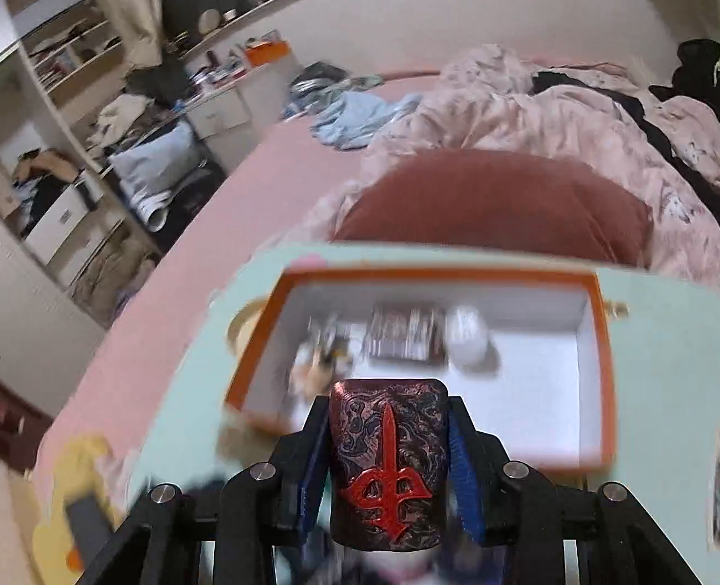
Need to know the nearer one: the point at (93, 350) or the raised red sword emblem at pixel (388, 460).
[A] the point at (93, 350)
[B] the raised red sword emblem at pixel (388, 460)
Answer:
B
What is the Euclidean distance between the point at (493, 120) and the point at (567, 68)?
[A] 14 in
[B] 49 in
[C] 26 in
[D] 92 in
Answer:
C
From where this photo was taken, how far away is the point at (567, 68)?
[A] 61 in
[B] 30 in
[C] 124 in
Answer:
B
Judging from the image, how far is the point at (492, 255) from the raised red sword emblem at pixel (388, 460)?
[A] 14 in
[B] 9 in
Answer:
B
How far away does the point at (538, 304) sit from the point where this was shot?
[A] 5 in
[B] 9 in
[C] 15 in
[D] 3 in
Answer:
B
